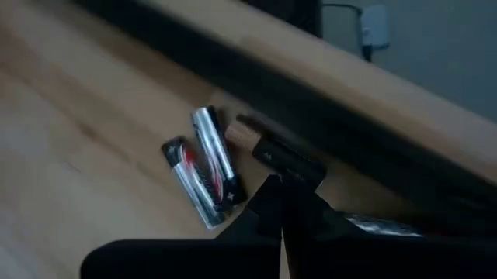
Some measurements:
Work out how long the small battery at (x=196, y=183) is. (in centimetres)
4.7 cm
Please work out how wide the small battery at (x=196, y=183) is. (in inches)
0.5 in
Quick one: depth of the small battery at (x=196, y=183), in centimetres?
12.2 cm
